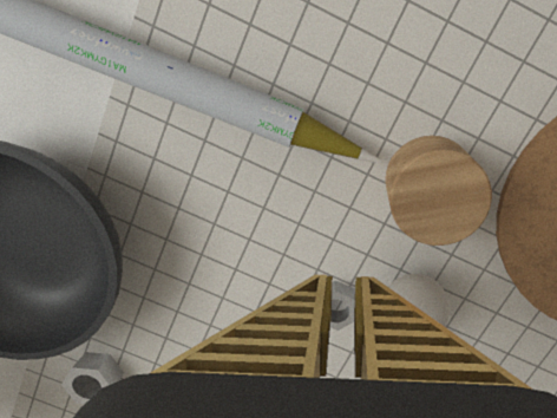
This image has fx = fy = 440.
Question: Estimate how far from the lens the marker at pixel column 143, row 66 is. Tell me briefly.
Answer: Maybe 148 mm.

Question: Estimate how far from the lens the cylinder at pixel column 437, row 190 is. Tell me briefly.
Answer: Maybe 135 mm.

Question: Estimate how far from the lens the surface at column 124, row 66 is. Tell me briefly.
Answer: Maybe 149 mm.

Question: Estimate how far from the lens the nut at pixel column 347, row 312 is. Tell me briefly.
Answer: Maybe 180 mm.

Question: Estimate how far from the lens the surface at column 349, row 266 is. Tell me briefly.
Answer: Maybe 177 mm.

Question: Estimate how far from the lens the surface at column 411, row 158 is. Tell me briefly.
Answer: Maybe 135 mm.

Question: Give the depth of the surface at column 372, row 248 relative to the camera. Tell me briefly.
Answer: Maybe 173 mm.

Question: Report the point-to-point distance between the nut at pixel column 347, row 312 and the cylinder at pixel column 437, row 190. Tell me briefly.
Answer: About 70 mm apart.

